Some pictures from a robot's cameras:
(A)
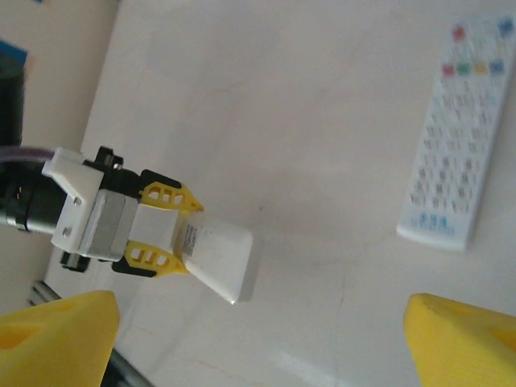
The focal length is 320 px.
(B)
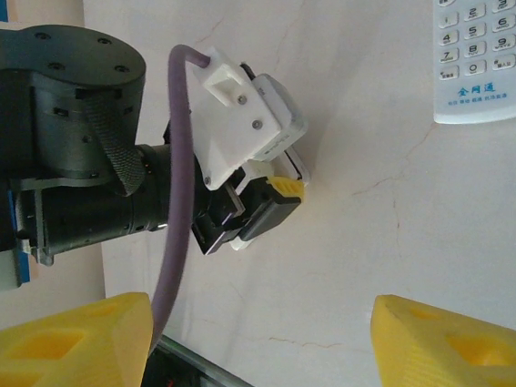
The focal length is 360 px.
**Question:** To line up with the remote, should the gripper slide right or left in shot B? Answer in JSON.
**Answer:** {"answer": "right"}

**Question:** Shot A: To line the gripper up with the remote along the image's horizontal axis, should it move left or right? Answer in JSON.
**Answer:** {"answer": "right"}

